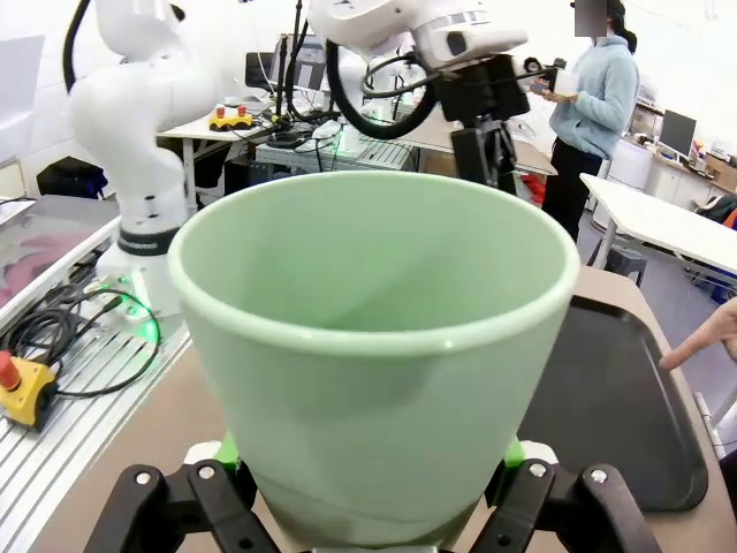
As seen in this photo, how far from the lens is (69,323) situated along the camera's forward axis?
531 mm

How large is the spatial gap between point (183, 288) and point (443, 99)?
0.39 m

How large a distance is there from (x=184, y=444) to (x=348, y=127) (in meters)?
1.45

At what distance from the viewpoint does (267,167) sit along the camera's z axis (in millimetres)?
1695

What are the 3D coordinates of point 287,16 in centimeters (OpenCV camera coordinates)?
(-73.1, -237.2, 306.7)

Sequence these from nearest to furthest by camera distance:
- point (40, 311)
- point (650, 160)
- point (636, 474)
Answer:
point (636, 474)
point (40, 311)
point (650, 160)

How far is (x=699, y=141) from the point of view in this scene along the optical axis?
2.97m

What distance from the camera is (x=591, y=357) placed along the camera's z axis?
1.484 feet

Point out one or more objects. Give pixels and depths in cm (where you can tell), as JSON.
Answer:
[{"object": "tumbler", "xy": [369, 334]}, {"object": "dark tray", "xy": [610, 403], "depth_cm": 38.8}]

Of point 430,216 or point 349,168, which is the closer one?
point 430,216

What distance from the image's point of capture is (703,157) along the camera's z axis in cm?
281.5

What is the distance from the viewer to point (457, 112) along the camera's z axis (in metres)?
0.38

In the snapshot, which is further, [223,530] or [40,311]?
[40,311]

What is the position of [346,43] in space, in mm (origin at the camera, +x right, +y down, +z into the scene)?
(-25, -247, 372)

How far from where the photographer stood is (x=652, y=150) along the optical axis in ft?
9.79

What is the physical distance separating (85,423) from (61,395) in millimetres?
73

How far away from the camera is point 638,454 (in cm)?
32.7

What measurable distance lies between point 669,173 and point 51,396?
407.1 centimetres
